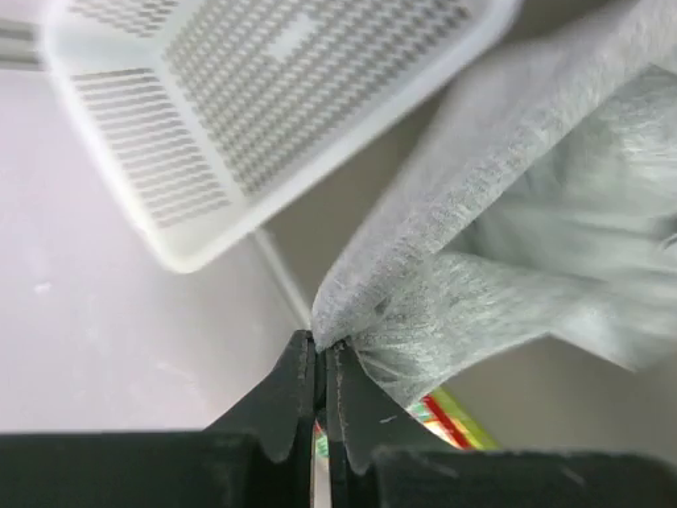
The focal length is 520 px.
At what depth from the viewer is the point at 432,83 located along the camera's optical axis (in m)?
0.319

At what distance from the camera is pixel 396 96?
32.9cm

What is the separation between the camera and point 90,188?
18.54 inches

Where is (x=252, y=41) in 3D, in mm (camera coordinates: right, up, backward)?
(-79, 194, -476)

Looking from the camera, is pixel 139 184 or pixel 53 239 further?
pixel 139 184

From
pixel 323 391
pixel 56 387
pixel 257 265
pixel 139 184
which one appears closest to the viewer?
pixel 323 391

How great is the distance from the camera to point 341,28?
0.434m

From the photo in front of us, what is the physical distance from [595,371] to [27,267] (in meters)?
0.453

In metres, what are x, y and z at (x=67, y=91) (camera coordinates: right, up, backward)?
(-0.248, 0.149, -0.466)

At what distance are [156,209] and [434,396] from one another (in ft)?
0.993

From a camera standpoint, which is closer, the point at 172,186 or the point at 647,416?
the point at 647,416

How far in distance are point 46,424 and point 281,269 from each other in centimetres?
25.1

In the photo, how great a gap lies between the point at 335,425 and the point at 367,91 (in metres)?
0.394

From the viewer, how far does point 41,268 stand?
401 mm

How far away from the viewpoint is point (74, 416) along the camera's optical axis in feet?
1.213

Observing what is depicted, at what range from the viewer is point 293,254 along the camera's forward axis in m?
0.512

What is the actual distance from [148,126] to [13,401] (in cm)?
28.6

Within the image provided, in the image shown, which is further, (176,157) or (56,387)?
(176,157)

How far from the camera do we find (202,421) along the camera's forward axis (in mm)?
453

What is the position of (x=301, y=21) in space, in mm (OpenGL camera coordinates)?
(-32, 199, -449)

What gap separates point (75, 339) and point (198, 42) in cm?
30.2

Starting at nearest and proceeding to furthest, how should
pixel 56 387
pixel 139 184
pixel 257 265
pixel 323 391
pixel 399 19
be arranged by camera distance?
pixel 323 391 → pixel 56 387 → pixel 399 19 → pixel 139 184 → pixel 257 265

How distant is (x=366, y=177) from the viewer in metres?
0.458
